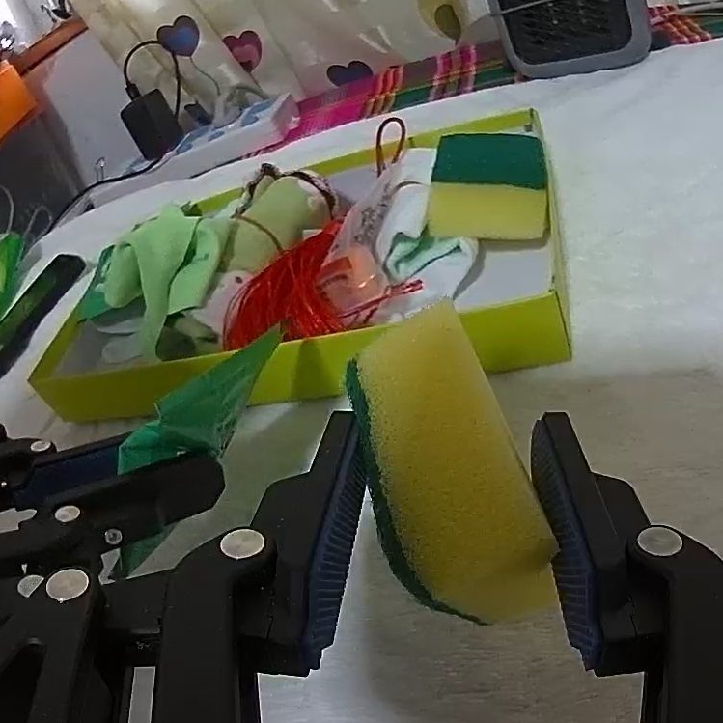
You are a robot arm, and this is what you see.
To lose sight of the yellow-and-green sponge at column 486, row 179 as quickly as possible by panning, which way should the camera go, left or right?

Left.

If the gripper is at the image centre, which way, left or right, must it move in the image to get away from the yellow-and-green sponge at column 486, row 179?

Left.

